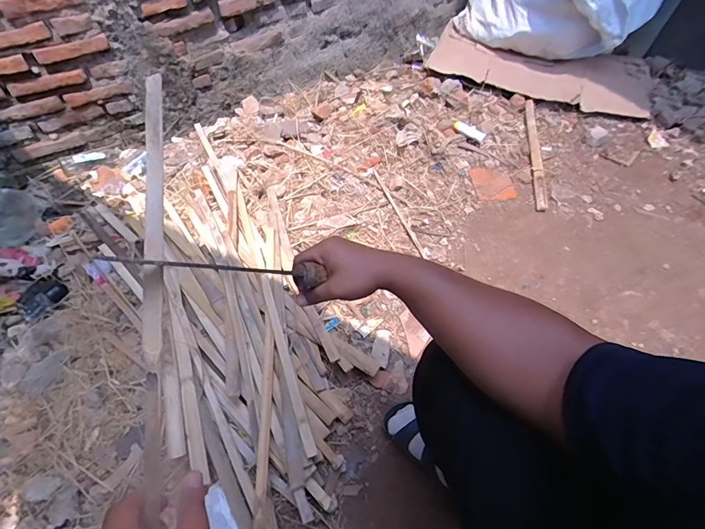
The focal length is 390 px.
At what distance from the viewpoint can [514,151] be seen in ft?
4.593

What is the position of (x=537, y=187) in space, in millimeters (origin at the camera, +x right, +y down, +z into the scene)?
(591, -245, 1264)

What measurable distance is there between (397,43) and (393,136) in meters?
0.667

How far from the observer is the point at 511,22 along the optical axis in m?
1.638

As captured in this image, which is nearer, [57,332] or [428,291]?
[428,291]

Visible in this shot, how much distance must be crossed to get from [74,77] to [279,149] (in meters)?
0.649

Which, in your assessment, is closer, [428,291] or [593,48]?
[428,291]

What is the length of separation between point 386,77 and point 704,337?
1.404 m

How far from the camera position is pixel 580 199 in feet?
4.112

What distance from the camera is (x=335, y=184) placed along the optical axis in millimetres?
1239

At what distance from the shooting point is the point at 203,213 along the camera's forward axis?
1163 millimetres

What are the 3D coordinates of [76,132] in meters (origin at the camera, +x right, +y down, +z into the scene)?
(-0.915, -0.437, 1.308)

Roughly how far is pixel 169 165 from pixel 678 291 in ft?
5.083

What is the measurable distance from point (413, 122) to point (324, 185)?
417mm

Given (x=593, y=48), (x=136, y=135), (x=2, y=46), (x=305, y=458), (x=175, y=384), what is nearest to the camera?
(x=305, y=458)

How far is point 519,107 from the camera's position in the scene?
60.84 inches

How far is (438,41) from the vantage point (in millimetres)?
1769

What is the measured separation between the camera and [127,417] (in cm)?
84.5

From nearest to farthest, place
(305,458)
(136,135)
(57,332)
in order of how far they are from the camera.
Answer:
(305,458), (57,332), (136,135)

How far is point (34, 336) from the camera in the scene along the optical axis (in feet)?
3.183

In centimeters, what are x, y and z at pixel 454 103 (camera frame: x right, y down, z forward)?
(39.0, -61.5, 150.7)

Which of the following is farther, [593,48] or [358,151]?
[593,48]

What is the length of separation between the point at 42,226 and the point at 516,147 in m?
1.565
